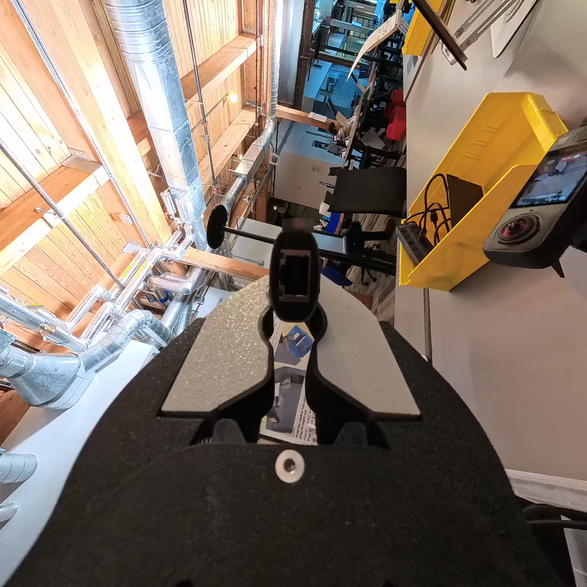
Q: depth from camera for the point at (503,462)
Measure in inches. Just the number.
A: 12.3
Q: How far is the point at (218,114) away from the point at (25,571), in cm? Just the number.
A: 603.3
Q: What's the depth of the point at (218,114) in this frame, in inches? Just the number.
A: 187.1
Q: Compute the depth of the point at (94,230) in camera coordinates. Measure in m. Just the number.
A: 2.792
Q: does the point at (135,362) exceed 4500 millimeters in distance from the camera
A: Nope.
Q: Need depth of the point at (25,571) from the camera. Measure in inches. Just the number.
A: 1.5
